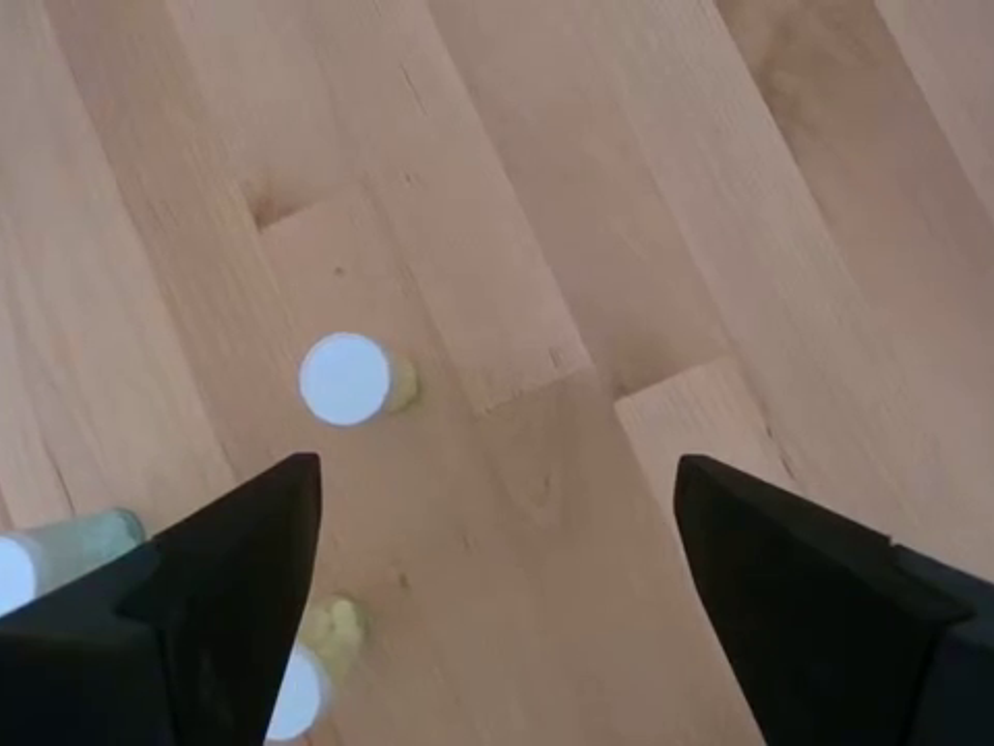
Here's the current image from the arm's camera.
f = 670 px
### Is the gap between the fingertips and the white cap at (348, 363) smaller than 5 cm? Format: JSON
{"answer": false}

